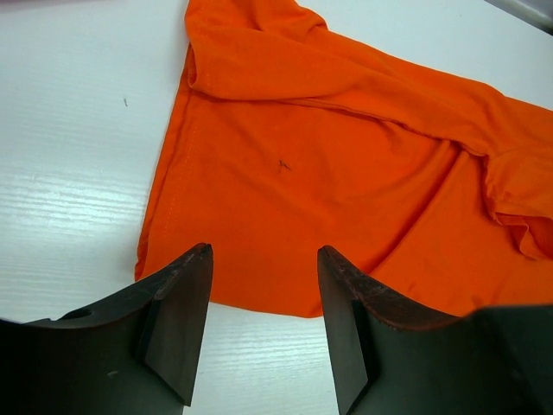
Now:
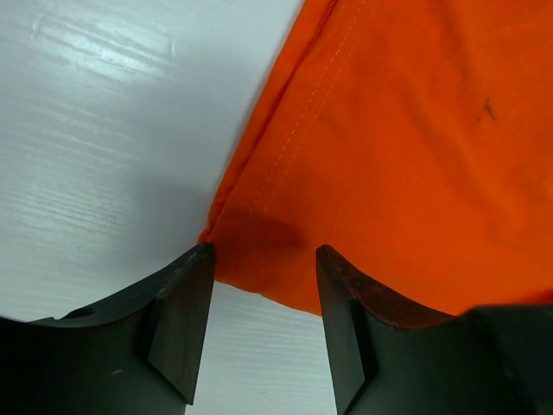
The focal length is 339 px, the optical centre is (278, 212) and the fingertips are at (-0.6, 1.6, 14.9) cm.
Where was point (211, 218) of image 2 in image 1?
[140, 254]
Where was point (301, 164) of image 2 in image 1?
[184, 215]
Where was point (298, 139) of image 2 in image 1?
[178, 202]
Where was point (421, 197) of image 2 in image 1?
[263, 220]
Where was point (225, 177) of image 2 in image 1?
[142, 230]
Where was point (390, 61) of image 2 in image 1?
[218, 155]
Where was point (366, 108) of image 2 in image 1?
[212, 179]
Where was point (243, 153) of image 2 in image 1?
[149, 215]
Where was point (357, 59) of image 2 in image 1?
[199, 157]
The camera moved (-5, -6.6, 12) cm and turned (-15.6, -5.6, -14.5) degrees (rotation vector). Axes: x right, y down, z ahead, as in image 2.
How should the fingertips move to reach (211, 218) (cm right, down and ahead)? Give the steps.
Match in image 1: (140, 254)
Lens distortion: small
With the camera's turn undone = (140, 254) rotated by (15.6, 5.6, 14.5) degrees = (181, 131)
Parallax in y = 131 − 218 = -87 px
Pixels from centre = 131 − 212 = -81 px
Depth = (focal length × move down − pixels from centre × move ahead) ÷ parallax = (339 × (-6.6) − (-81) × 12) ÷ (-87) = (-2237.4 − (-972)) ÷ (-87) = -1265.4 ÷ (-87) = 14.5 cm
Right of the camera = (x − centre x) × depth ÷ focal length = (211 − 278) × 14.5 ÷ 339 = -2.9 cm
Down from the camera = (y − centre y) × depth ÷ focal length = (218 − 212) × 14.5 ÷ 339 = 0.3 cm
Offset = (right, down, depth) − fingertips = (-2.9, 0.3, 14.5) − (-0.6, 1.6, 14.9) = (-2.3, -1.3, -0.4) cm
Between the fingers? maybe
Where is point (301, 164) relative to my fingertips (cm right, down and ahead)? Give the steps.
Match in image 1: (184, 215)
Lens distortion: small
With the camera's turn undone = (184, 215) rotated by (15.6, 5.6, 14.5) degrees = (230, 102)
Parallax in x = 230 − 301 = -71 px
Pixels from centre = 230 − 278 = -48 px
Depth = (focal length × move right − pixels from centre × move ahead) ÷ parallax = (339 × (-5) − (-48) × 12) ÷ (-71) = (-1695 − (-576)) ÷ (-71) = -1119 ÷ (-71) = 15.8 cm
Right of the camera = (x − centre x) × depth ÷ focal length = (301 − 278) × 15.8 ÷ 339 = 1.1 cm
Down from the camera = (y − centre y) × depth ÷ focal length = (164 − 212) × 15.8 ÷ 339 = -2.2 cm
Offset = (right, down, depth) − fingertips = (1.1, -2.2, 15.8) − (-0.6, 1.6, 14.9) = (1.7, -3.8, 0.9) cm
Between the fingers? no
